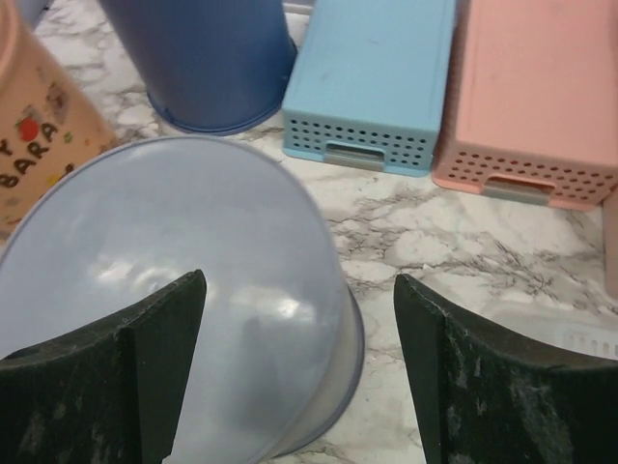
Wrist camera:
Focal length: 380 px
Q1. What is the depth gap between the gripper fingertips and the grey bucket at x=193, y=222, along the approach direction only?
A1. About 0.059 m.

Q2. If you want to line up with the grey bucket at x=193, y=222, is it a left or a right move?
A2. Left.

